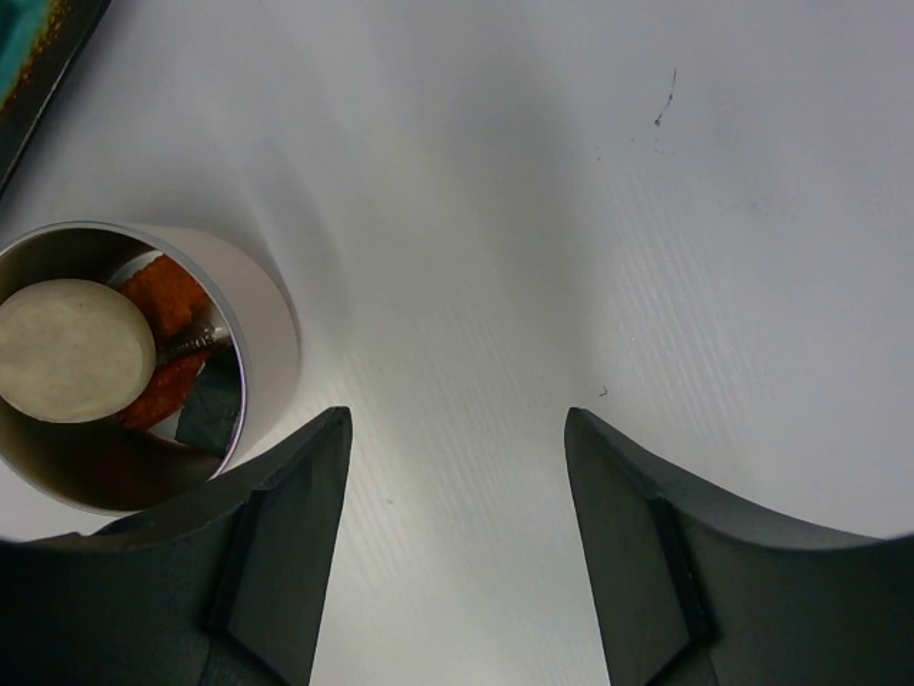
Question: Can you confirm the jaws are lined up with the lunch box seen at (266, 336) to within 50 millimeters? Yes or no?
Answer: No.

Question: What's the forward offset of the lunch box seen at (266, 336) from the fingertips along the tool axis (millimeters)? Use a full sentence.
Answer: The axial distance from the jaws to the lunch box seen at (266, 336) is 70 millimeters.

